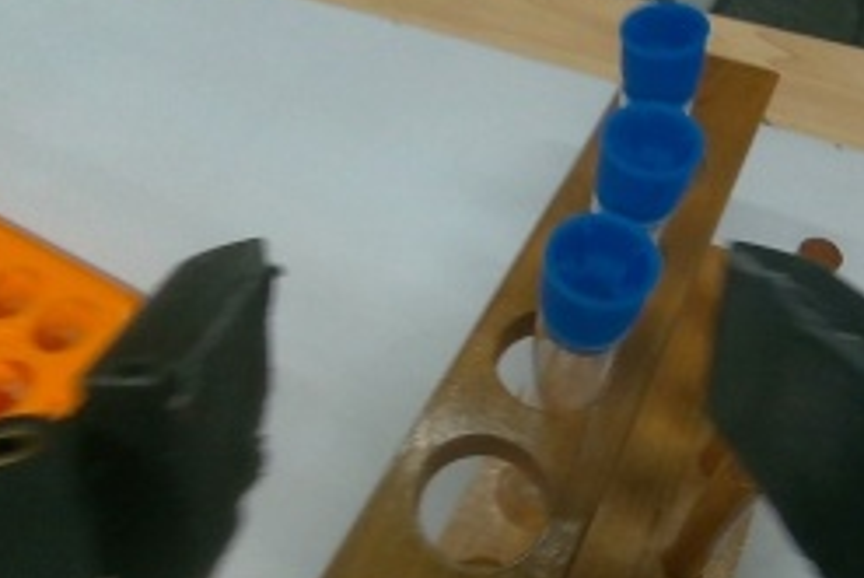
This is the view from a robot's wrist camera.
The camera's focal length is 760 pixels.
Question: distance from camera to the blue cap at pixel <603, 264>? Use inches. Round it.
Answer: Maybe 4in.

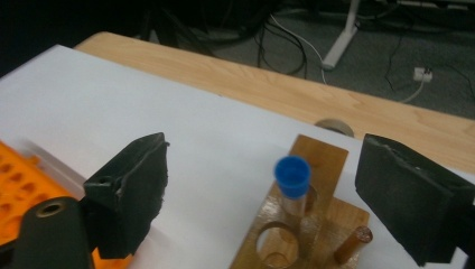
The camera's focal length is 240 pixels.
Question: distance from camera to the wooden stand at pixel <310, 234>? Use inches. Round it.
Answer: Maybe 5in.

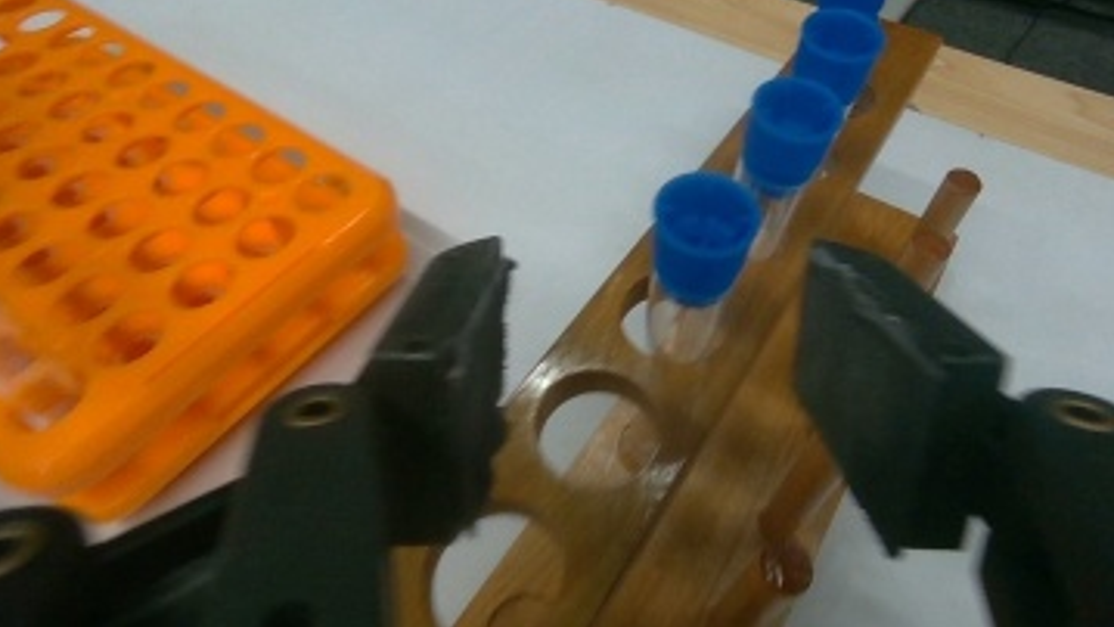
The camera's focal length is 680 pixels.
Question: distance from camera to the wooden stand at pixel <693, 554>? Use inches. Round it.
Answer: Maybe 7in.

